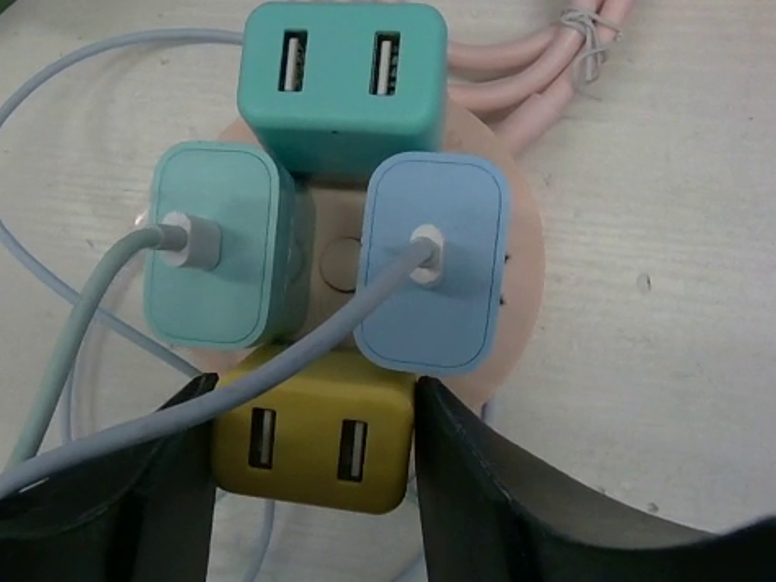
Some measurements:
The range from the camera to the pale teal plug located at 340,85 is 123 mm.
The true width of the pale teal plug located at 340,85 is 40 mm.
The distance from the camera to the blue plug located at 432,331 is 124 mm.
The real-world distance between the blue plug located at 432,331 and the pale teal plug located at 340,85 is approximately 50 mm.
